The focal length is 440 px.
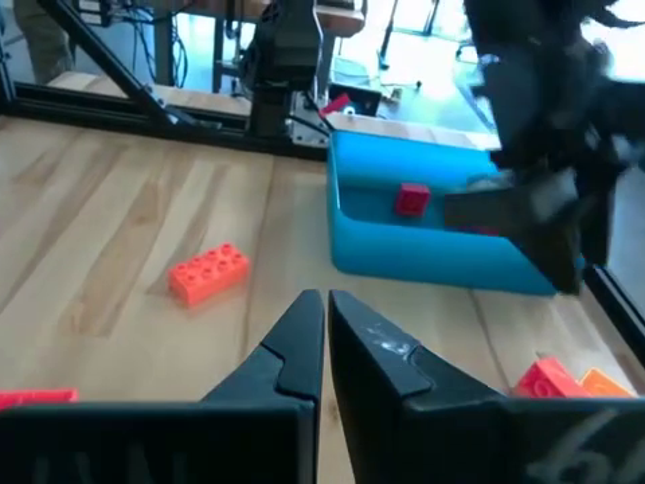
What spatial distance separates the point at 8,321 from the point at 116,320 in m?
0.078

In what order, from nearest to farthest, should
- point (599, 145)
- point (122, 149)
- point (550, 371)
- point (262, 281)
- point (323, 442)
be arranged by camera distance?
1. point (599, 145)
2. point (323, 442)
3. point (550, 371)
4. point (262, 281)
5. point (122, 149)

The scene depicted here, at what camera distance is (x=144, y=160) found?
1.725 feet

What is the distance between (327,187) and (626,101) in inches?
13.07

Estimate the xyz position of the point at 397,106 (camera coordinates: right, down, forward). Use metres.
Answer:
(0.505, -0.926, 3.039)

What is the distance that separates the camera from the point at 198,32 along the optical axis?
8.107 feet

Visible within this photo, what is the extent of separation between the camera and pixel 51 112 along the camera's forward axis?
553mm

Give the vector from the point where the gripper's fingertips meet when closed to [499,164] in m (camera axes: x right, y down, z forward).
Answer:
(0.108, -0.066, 0.172)

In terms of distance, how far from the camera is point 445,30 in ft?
13.756

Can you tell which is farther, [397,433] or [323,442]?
[323,442]

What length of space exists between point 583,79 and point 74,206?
0.442 meters

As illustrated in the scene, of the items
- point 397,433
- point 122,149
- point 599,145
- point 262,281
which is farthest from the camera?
point 122,149

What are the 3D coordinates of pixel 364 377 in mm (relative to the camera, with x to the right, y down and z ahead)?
(7, 24, 79)

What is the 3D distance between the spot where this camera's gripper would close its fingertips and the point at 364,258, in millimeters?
304

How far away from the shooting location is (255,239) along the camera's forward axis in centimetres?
44.4

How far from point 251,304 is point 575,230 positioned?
243 millimetres

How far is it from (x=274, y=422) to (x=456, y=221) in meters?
0.218

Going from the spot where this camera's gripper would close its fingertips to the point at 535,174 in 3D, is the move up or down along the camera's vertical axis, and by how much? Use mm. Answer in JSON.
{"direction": "up", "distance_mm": 53}

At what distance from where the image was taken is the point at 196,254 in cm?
41.1

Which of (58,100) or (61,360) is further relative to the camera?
(58,100)

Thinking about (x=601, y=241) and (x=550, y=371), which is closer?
(x=601, y=241)

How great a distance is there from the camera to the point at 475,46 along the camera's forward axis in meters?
0.261

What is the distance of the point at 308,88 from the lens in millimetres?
561

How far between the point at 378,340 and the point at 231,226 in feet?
1.284

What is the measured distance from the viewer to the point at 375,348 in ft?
0.249

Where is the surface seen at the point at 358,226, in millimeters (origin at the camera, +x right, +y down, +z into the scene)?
(30, -13, 384)

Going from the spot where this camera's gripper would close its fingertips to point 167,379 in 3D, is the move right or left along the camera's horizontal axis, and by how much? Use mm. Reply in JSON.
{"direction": "left", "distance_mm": 113}
